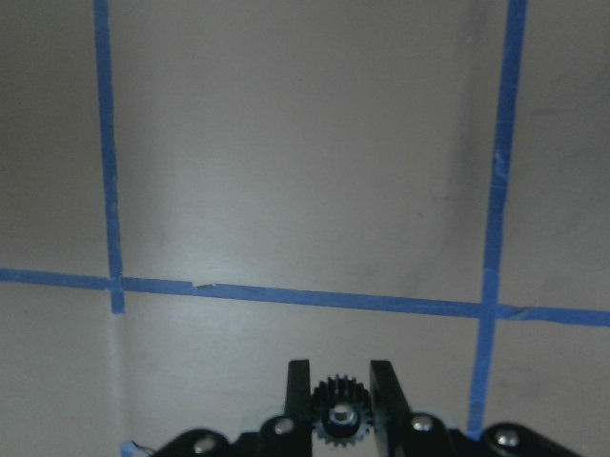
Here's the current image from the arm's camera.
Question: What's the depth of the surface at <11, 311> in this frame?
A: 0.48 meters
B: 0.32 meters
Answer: B

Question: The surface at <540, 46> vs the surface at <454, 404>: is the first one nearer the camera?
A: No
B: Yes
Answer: B

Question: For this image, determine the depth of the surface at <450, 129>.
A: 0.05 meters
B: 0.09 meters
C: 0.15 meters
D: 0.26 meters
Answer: D

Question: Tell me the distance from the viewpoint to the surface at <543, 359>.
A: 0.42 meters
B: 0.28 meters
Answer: B

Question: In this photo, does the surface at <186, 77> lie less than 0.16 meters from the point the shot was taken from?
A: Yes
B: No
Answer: B

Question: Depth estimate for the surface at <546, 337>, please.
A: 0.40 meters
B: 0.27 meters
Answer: B

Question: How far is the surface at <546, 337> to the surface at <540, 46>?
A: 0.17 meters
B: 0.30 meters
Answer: A

